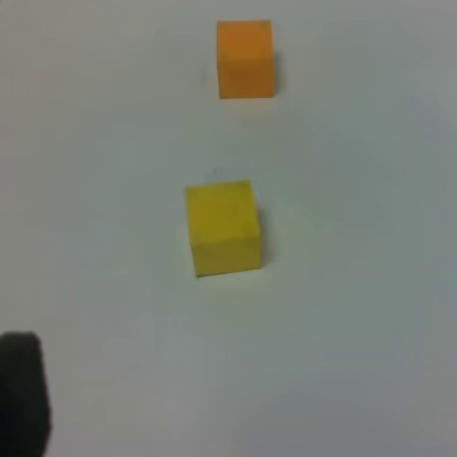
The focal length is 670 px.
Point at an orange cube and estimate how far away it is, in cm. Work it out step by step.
Location: (245, 60)
Edge pixels: (245, 21), (247, 97)
Size in the image = √((247 − 245)² + (97 − 21)²) = 76 px
Physical size ≈ 5.5 cm
Distance from the camera = focal length × physical size / size in the image = 670 × 5.5 / 76 = 48.5 cm
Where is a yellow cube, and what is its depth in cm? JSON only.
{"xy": [222, 227], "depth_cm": 38.2}
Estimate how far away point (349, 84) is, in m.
0.517
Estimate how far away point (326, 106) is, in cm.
50.1
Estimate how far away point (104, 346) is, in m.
0.379
